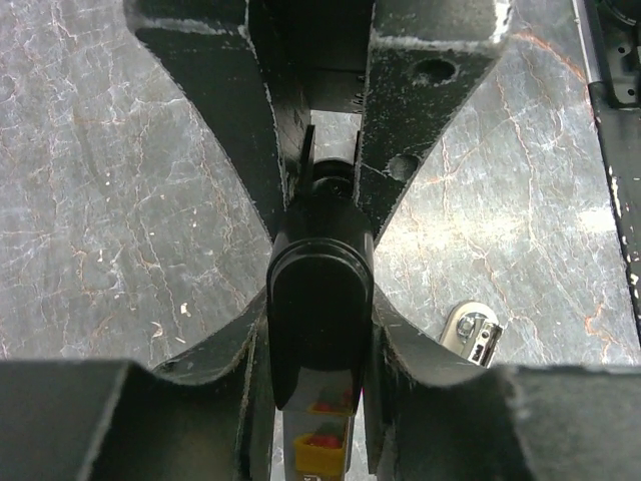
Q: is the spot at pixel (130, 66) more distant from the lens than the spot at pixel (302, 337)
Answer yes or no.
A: Yes.
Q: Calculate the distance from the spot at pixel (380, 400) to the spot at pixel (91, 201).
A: 294 millimeters.
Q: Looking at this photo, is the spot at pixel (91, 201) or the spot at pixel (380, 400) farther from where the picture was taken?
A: The spot at pixel (91, 201).
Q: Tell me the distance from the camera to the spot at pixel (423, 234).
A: 312 millimeters.
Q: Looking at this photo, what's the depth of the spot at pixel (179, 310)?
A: 294 millimeters.
